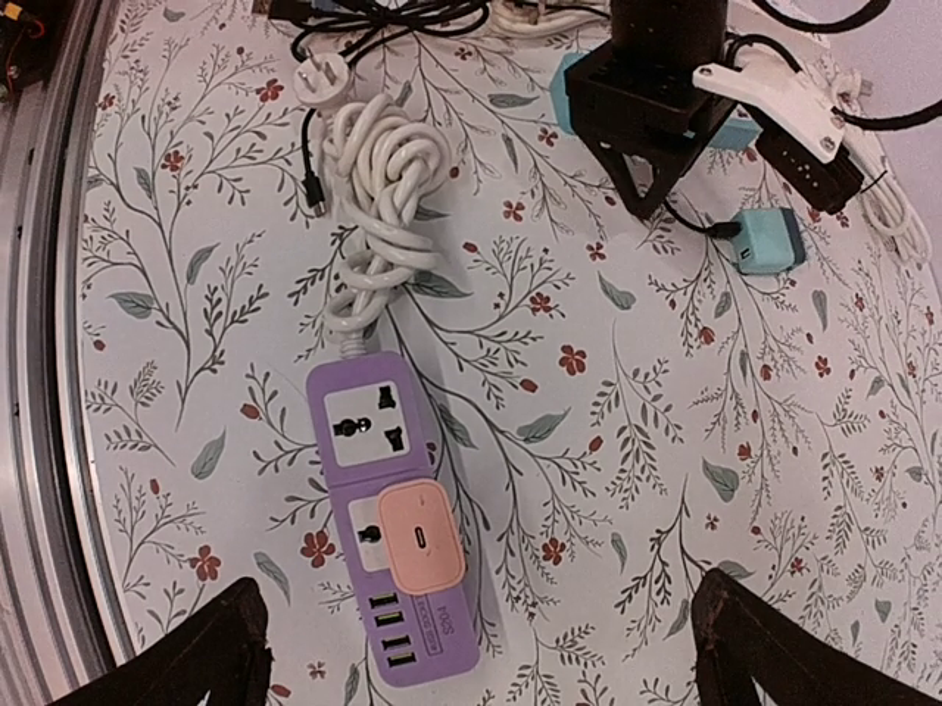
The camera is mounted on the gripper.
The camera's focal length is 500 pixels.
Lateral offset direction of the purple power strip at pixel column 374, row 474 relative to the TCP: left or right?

left

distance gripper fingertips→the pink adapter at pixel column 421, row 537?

approximately 8.4 centimeters

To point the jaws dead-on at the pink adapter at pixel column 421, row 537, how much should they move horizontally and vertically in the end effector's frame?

left by 2.0 centimeters; down by 4.8 centimeters

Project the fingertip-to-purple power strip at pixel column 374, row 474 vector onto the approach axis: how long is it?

approximately 11.1 centimeters

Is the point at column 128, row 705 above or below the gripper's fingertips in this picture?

below

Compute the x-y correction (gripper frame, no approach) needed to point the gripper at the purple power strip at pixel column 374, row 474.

left by 4.4 centimeters; down by 5.4 centimeters

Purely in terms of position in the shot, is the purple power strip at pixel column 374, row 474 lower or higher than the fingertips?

higher

